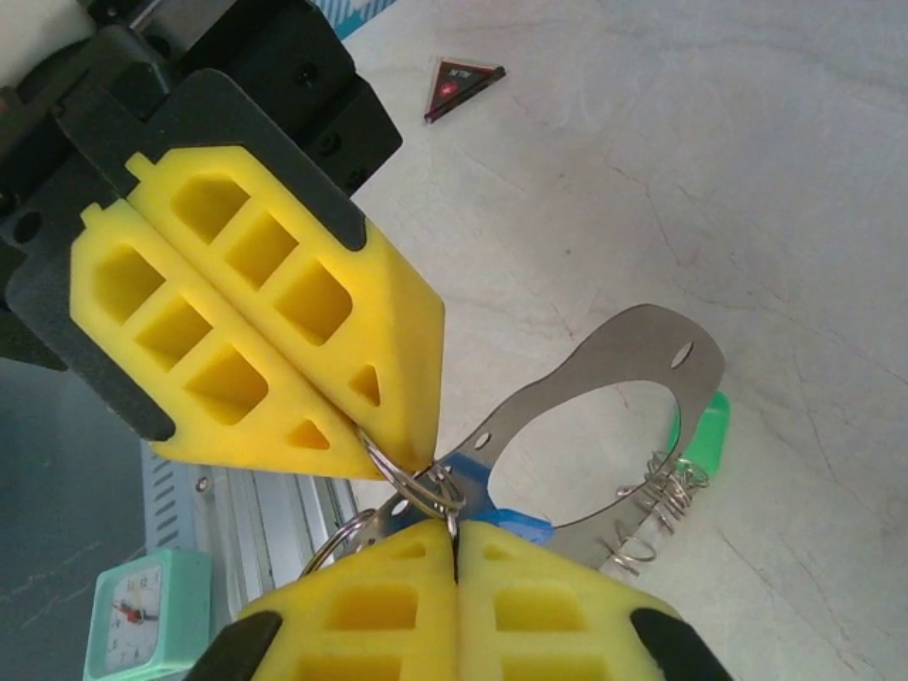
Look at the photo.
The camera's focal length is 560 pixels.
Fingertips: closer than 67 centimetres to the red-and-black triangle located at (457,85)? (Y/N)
Y
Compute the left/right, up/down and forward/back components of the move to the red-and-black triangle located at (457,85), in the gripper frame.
right by 0.4 centimetres, then up by 6.1 centimetres, then forward by 40.6 centimetres
